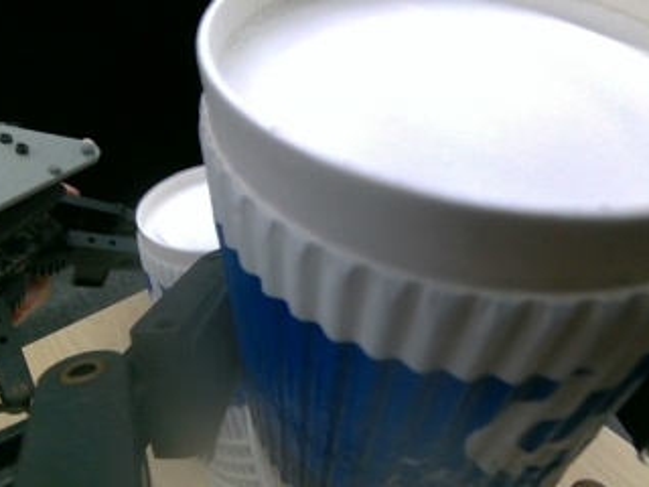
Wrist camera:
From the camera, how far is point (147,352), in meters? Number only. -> 0.067
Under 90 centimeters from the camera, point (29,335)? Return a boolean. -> false
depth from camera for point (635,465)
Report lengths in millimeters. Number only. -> 408
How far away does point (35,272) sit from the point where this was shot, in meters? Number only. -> 0.231
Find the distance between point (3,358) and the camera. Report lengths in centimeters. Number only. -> 19.8
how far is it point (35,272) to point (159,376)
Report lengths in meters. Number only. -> 0.202
